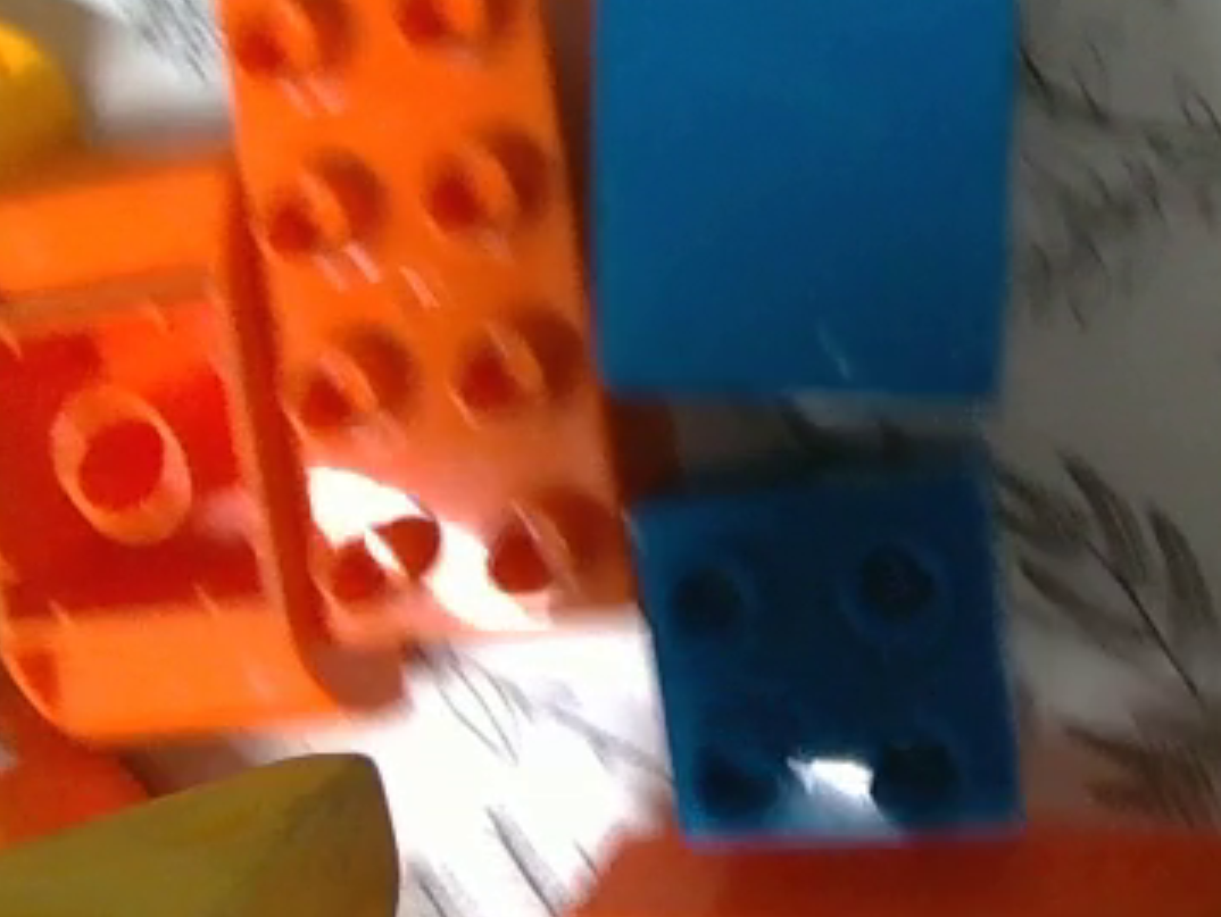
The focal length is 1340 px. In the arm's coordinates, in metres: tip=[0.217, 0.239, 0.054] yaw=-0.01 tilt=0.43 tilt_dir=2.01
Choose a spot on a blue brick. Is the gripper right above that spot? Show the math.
Blue brick: at (820, 611)
Spot straight below the gripper: (873, 703)
Gap right in the image ≈ -0.004 m
Gap up in the image ≈ 0.008 m
Image right, in the arm's axes = (cos(yaw), sin(yaw)) = (cos(-0.01), sin(-0.01)) = (1.000, -0.010)
Image up, in the arm's axes = (-sin(yaw), cos(yaw)) = (0.010, 1.000)
Move = gap right × image right + gap up × image up = -0.004 × (1.000, -0.010) + 0.008 × (0.010, 1.000) = (-0.004, 0.008) m
Goal = tip + move = (0.217, 0.239) + (-0.004, 0.008) = (0.213, 0.247) m
Distance to move = √((-0.004)² + 0.008²) = 0.009 m
Lined up (within 0.02 m)? 0.009 < 0.02, so yes
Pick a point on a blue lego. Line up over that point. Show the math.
Blue lego: at (806, 46)
Spot straight below the gripper: (873, 703)
Gap right in the image ≈ -0.003 m
Gap up in the image ≈ 0.054 m
Image right, in the arm's axes = (cos(yaw), sin(yaw)) = (cos(-0.01), sin(-0.01)) = (1.000, -0.010)
Image up, in the arm's axes = (-sin(yaw), cos(yaw)) = (0.010, 1.000)
Move = gap right × image right + gap up × image up = -0.003 × (1.000, -0.010) + 0.054 × (0.010, 1.000) = (-0.002, 0.054) m
Goal = tip + move = (0.217, 0.239) + (-0.002, 0.054) = (0.215, 0.293) m
Distance to move = √((-0.002)² + 0.054²) = 0.054 m
Lined up to begin with (within 0.02 m)? 0.054 ≥ 0.02, so no
